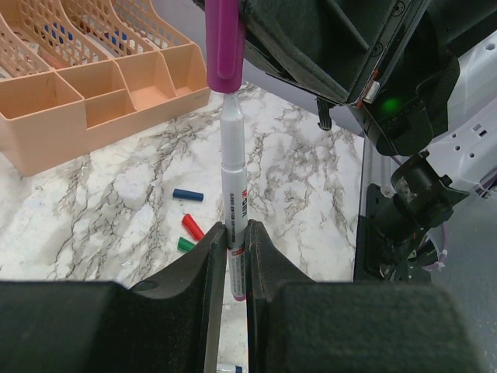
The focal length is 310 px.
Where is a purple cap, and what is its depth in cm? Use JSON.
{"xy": [225, 30], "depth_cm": 8.1}
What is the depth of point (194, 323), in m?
0.06
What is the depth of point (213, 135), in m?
0.53
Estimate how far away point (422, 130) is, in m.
0.24
